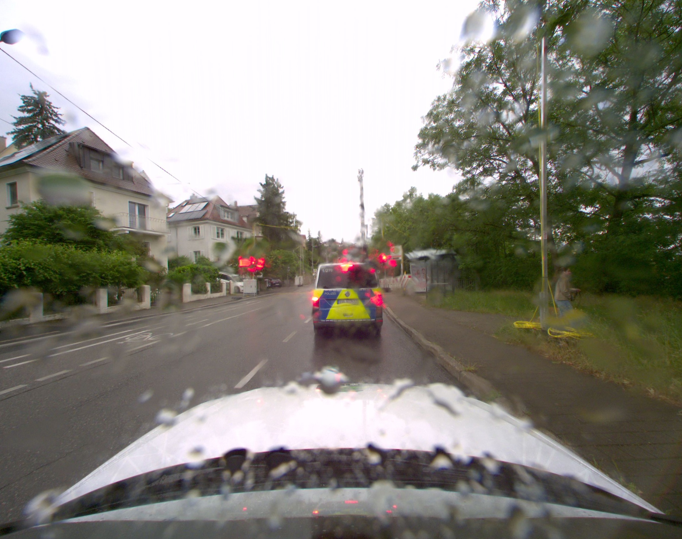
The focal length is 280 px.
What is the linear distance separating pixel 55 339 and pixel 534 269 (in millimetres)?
20247

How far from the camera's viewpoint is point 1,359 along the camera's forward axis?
5380 mm

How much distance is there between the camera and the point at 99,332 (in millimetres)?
7912

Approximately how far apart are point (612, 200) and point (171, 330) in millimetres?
18837

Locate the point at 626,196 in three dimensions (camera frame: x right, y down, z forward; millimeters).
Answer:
(11286, -2844, 11464)

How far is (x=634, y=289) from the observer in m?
10.9

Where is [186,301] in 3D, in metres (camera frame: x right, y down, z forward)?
(-9.66, 1.96, 17.36)

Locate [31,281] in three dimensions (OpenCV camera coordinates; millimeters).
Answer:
(-10072, 374, 8963)

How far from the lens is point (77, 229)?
13.6m

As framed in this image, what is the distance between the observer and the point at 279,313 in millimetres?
12189

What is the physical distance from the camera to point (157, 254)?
23421mm

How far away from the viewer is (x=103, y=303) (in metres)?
11.6

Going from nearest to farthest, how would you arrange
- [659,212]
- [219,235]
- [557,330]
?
[557,330] → [659,212] → [219,235]

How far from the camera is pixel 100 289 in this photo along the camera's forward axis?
11.4 m

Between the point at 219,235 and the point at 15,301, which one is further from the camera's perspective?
the point at 219,235

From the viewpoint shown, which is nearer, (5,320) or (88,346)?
(88,346)

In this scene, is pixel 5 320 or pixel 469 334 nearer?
pixel 469 334

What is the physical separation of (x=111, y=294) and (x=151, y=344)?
28.3 feet

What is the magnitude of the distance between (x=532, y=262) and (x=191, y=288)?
1996 cm

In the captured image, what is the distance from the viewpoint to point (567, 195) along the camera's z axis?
10108mm

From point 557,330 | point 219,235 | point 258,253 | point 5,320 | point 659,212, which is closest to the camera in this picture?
point 557,330

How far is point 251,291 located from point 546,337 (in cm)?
2098

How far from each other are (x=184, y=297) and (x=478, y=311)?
53.7ft
